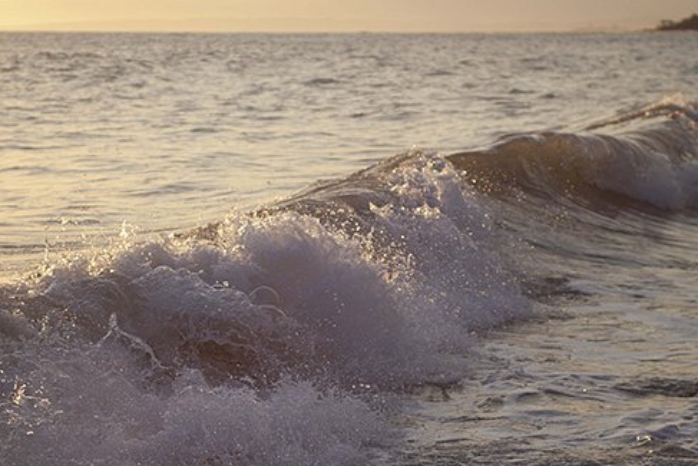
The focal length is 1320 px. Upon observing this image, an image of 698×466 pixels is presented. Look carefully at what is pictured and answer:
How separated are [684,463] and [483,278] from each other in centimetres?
491

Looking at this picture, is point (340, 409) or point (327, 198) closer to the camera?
point (340, 409)

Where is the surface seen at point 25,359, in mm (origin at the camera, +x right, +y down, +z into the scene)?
(-1810, 705, 7379)

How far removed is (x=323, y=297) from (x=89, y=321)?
198 cm

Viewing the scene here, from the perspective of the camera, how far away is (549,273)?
12.8 m

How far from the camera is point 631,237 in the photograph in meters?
15.5

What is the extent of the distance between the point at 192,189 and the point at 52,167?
319cm

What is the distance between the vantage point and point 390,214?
12.3 meters

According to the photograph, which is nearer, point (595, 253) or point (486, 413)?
point (486, 413)

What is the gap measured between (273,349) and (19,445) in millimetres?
2667

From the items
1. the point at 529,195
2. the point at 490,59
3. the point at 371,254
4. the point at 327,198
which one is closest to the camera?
the point at 371,254

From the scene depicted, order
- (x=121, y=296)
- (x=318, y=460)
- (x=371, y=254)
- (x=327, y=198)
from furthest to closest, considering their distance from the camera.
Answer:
1. (x=327, y=198)
2. (x=371, y=254)
3. (x=121, y=296)
4. (x=318, y=460)

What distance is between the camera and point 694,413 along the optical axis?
7.63 metres

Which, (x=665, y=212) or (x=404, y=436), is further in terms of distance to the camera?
(x=665, y=212)

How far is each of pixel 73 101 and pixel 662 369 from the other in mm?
26934

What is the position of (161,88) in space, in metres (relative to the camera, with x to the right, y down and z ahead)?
(-5.92, -4.56, 41.68)

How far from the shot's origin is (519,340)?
9798mm

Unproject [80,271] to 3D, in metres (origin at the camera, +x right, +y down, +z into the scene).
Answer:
(-1.80, 0.26, 8.87)

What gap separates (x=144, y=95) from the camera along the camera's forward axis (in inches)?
1470

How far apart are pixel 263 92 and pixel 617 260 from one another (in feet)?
87.5

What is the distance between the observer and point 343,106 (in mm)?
32683

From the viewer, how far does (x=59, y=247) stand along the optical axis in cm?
1174

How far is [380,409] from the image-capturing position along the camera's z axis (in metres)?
7.87
